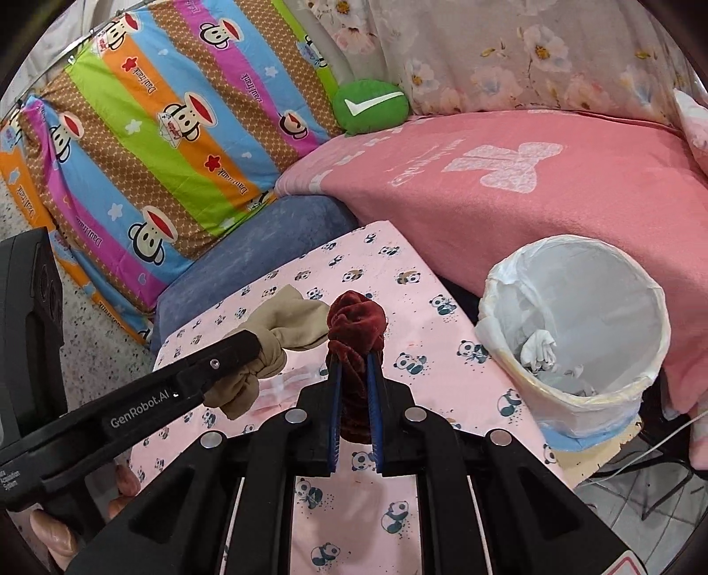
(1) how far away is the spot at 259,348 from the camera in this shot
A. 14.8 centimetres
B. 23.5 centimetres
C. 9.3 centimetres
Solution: A
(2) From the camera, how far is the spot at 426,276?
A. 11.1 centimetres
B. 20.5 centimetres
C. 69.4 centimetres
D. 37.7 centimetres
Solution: D
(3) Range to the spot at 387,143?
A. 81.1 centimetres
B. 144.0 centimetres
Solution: A
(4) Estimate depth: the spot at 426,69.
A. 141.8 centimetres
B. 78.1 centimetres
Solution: B
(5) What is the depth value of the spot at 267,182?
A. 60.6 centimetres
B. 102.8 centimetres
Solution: B
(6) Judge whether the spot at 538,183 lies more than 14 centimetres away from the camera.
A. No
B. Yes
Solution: B
